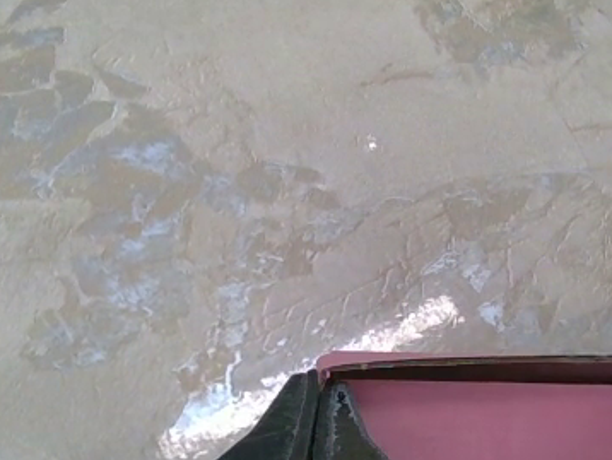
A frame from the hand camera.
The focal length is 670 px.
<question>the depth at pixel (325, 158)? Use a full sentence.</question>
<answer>From the lens, pixel (325, 158) is about 27.4 centimetres away.</answer>
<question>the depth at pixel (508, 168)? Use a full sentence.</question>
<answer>From the lens, pixel (508, 168) is about 28.1 centimetres away.</answer>
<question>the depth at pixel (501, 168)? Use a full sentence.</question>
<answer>From the lens, pixel (501, 168) is about 28.0 centimetres away.</answer>
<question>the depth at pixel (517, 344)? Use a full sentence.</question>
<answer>From the lens, pixel (517, 344) is about 24.5 centimetres away.</answer>
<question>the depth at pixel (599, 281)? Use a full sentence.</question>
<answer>From the lens, pixel (599, 281) is about 26.1 centimetres away.</answer>
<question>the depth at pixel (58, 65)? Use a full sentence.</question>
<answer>From the lens, pixel (58, 65) is about 28.1 centimetres away.</answer>
